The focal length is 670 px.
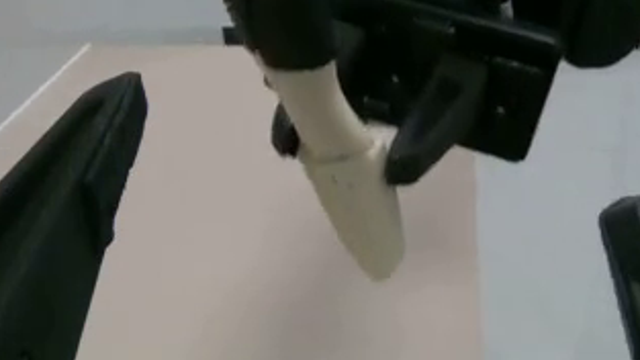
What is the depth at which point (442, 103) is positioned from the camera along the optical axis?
25.7 centimetres

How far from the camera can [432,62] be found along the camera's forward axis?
0.913 ft

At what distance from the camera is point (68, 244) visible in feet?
0.324

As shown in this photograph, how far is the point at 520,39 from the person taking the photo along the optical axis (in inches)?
10.36

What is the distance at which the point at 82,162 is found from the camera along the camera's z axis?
104mm

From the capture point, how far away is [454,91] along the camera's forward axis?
0.857 feet

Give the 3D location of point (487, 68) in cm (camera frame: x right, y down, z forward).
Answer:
(6.9, -4.6, 27.0)

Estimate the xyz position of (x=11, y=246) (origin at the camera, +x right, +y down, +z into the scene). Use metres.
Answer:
(-0.041, 0.009, 0.091)

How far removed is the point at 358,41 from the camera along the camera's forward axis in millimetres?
283

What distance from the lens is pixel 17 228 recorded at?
0.094 m

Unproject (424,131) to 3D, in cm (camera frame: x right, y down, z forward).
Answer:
(3.9, -1.8, 24.9)

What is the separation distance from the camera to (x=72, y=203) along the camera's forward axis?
10.0 centimetres
